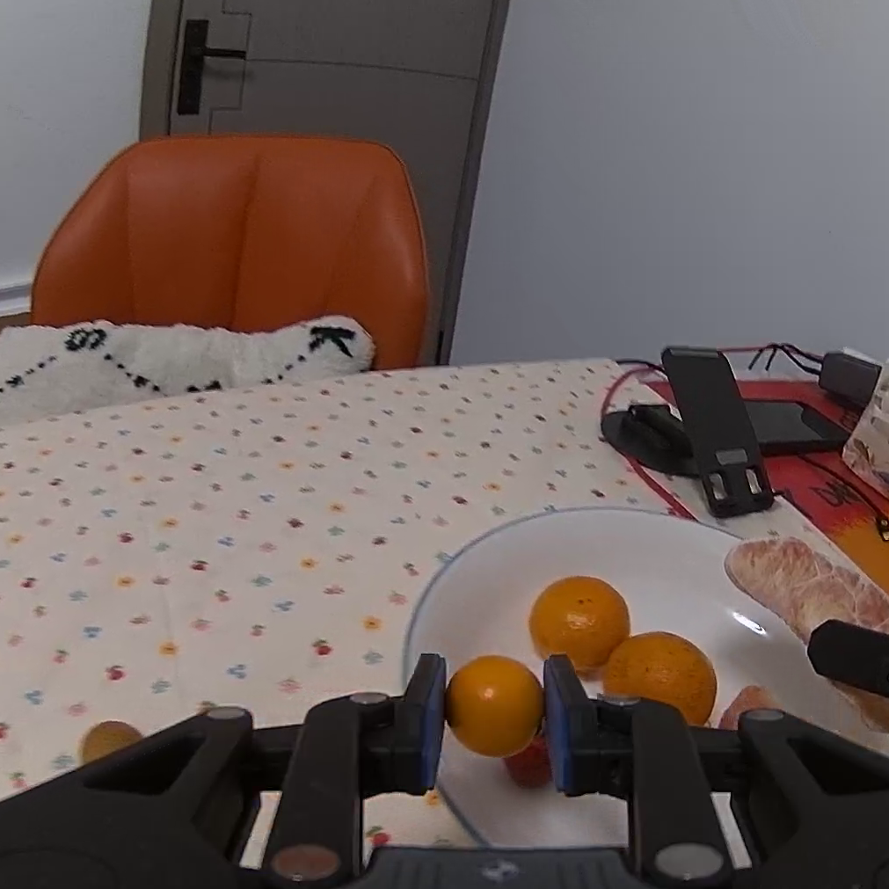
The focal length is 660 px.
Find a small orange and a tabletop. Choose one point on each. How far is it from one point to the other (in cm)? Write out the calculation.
Small orange: at (493, 704), depth ≈ 13.6 cm
Tabletop: at (111, 527), depth ≈ 29.2 cm
Gap in the image plane ≈ 19.9 cm
Depth gap = 29.2 − 13.6 = 15.6 cm
Total distance = √(gap in the image plane² + depth gap²) = √(19.9² + 15.6²) = 25.3 cm
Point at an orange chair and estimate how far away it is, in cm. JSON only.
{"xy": [234, 236], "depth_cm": 66.6}
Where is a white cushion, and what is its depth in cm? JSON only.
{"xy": [163, 364], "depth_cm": 59.4}
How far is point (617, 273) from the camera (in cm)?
123.2
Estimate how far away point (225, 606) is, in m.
0.266
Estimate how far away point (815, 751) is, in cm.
8.4
